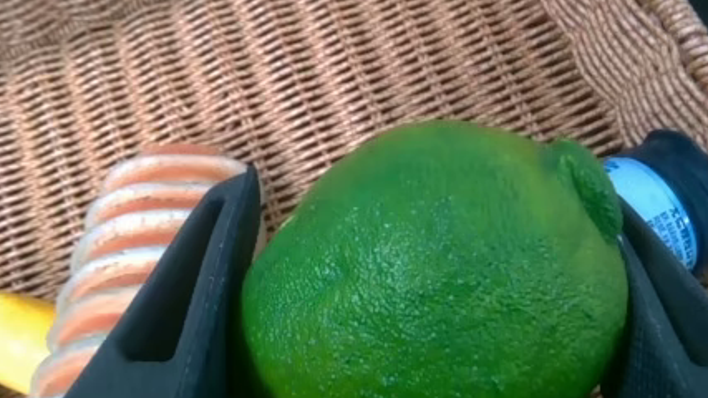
distance camera to the point at (471, 354):
7.9 cm
range to the point at (269, 183):
24.0 cm
lens-to-point at (594, 77) distance:
23.1 cm
depth separation the point at (355, 242) to the point at (254, 75):
17.4 cm
sensor-to-point at (153, 108) distance:
25.8 cm
